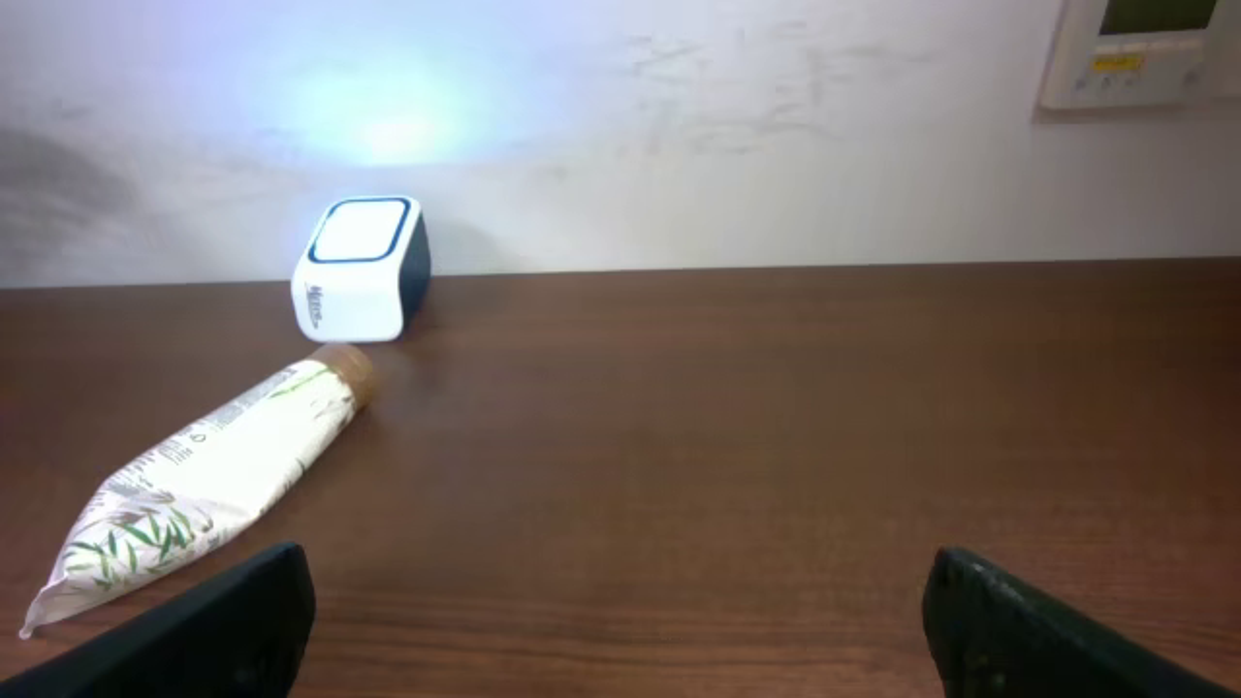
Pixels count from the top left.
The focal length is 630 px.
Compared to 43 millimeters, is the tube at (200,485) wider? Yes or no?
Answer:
Yes.
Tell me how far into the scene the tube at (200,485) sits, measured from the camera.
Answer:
Approx. 32.4 centimeters.
